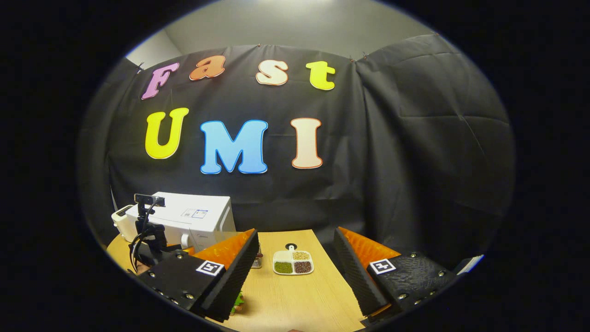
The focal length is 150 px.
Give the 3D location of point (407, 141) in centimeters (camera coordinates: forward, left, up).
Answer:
(50.1, -49.2, 13.8)

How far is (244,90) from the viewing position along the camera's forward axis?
2.104ft

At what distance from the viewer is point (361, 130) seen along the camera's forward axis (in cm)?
73.2

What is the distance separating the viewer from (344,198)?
0.771m

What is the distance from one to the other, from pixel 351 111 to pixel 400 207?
2.091ft

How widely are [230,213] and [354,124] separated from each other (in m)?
0.818

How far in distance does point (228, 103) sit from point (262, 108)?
186 millimetres

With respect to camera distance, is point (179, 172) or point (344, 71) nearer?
point (179, 172)

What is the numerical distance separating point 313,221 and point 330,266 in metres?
0.353

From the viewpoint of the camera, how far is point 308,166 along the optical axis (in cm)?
76.9

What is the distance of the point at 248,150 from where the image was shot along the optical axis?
0.704m

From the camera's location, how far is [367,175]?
27.70 inches

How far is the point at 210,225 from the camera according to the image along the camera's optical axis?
35.0 centimetres

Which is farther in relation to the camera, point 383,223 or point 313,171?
point 313,171

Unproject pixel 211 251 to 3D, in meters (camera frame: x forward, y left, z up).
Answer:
(0.086, 0.068, -0.075)

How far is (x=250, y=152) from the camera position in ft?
2.325

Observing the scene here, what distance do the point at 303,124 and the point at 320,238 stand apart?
722 mm

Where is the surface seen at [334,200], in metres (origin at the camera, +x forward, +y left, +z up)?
(0.787, -0.215, -0.197)

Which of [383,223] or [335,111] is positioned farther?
[335,111]

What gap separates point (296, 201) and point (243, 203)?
11.16 inches

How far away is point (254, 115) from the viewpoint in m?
0.681
